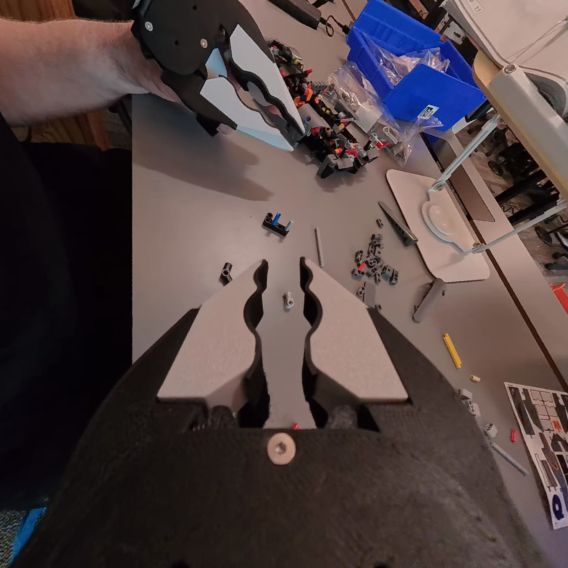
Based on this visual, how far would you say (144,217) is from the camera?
227 millimetres

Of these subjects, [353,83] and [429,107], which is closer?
[353,83]

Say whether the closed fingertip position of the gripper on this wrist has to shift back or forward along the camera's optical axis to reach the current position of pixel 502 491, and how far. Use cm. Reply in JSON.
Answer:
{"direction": "back", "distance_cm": 10.5}

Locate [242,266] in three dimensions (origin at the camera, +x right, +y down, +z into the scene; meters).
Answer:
(-0.043, -0.018, 0.247)

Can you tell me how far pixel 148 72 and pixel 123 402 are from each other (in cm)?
31.5

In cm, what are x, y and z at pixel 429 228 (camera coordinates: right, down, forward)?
(24.9, -9.5, 40.9)

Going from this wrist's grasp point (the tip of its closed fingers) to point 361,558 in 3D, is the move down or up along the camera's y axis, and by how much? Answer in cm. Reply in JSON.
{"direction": "down", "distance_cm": 5.7}

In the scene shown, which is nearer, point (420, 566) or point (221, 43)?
point (420, 566)

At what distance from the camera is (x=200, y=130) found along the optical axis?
300 mm

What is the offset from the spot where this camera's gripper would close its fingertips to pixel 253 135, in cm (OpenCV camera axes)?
(-3.2, -14.0, 9.6)

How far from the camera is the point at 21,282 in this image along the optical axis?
18.7 cm

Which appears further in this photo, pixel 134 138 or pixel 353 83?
pixel 353 83

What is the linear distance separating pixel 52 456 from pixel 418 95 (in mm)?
831

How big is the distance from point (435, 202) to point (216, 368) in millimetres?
517

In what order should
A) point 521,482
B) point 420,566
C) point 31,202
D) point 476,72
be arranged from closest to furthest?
1. point 420,566
2. point 31,202
3. point 521,482
4. point 476,72

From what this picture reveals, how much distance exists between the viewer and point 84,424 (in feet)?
0.88

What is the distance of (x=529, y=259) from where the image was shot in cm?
52.5

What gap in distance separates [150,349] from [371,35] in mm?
793

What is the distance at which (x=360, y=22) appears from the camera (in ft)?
1.71

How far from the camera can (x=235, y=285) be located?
0.11 metres

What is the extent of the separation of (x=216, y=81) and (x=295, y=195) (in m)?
0.14

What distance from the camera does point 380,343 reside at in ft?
0.26

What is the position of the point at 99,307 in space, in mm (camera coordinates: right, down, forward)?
(-184, 23, 238)

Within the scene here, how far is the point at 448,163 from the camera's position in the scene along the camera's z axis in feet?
1.85

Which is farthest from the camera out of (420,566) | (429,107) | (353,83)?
(429,107)

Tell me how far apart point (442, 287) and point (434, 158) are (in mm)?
392

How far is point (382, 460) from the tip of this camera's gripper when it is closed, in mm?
118
